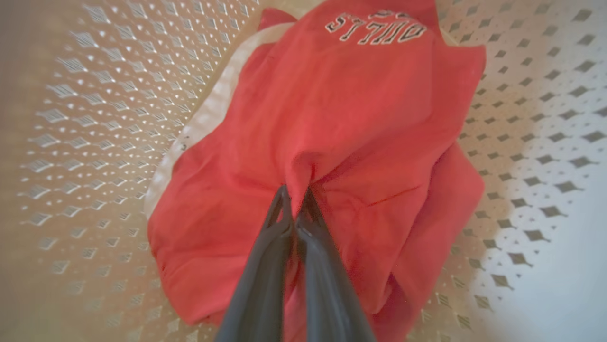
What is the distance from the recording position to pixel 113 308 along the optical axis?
4.99 inches

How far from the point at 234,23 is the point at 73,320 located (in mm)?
201

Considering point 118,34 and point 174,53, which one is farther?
point 174,53

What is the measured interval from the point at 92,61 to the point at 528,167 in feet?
0.731

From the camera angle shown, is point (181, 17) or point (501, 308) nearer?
point (501, 308)

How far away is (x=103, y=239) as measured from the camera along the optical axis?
0.466 ft

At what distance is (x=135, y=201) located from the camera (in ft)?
0.553

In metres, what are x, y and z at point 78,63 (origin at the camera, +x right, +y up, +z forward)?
(-0.100, 0.045, 0.099)

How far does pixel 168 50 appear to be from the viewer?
13.6cm

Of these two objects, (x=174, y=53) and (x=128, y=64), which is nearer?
(x=128, y=64)

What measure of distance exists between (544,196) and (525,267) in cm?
3.6

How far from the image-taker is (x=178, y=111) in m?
0.169

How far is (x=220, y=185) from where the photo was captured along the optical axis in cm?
14.7

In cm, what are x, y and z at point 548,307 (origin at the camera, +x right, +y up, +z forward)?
(9.8, -5.6, 8.5)

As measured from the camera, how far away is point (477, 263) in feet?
0.388

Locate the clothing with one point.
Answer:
(361, 119)

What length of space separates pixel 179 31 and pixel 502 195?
0.206 meters

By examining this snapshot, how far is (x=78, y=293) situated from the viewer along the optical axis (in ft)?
0.386
